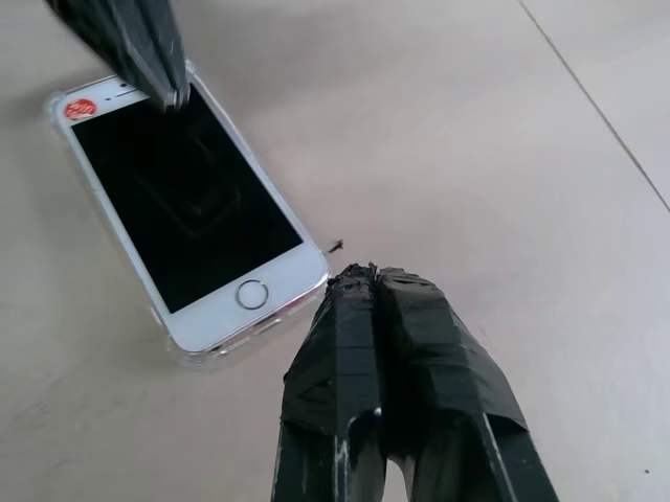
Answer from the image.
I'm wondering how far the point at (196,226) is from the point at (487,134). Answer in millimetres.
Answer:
Around 131 mm, point to point.
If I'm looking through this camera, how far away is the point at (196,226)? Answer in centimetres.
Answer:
Around 15 cm.
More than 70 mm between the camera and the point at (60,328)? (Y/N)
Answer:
Y
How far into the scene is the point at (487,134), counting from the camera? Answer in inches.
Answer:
The camera is 7 in from the point at (487,134).
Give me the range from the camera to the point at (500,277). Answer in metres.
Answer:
It's 0.16 m away.
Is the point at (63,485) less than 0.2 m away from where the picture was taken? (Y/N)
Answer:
Y
